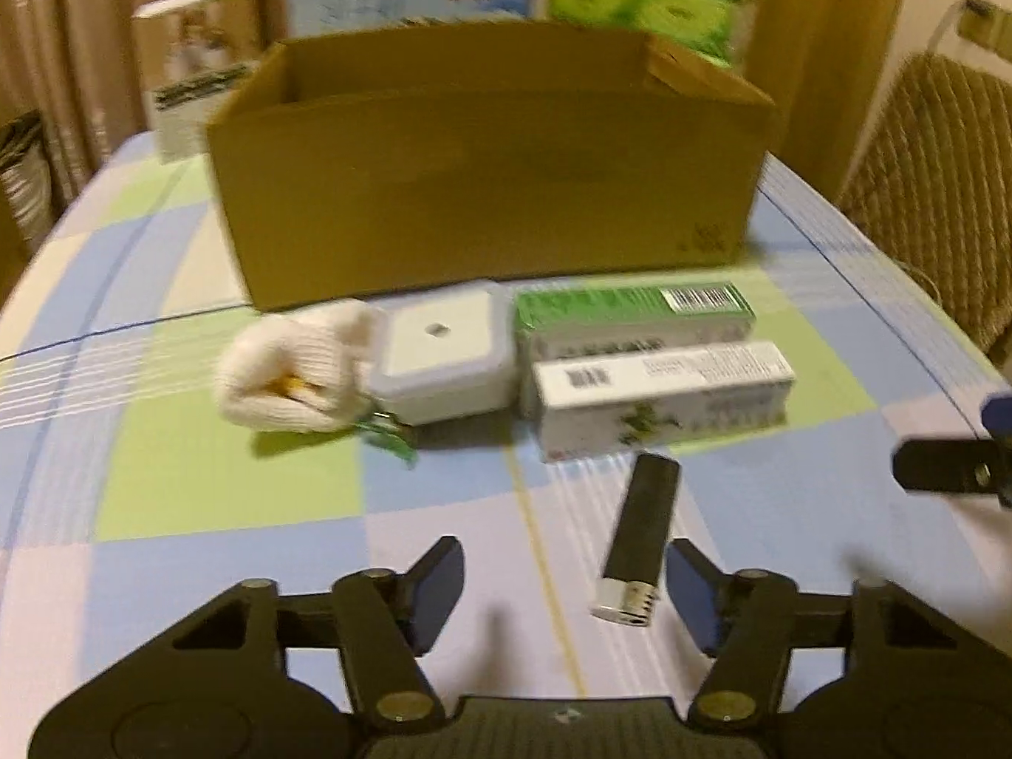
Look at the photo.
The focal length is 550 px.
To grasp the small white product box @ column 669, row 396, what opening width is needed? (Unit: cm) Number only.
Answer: 4.5
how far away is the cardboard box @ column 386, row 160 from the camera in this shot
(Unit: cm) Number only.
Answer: 25.5
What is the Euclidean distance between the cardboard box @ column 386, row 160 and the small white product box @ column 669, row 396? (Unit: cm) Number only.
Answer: 18.8
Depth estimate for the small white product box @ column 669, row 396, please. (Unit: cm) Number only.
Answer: 24.1
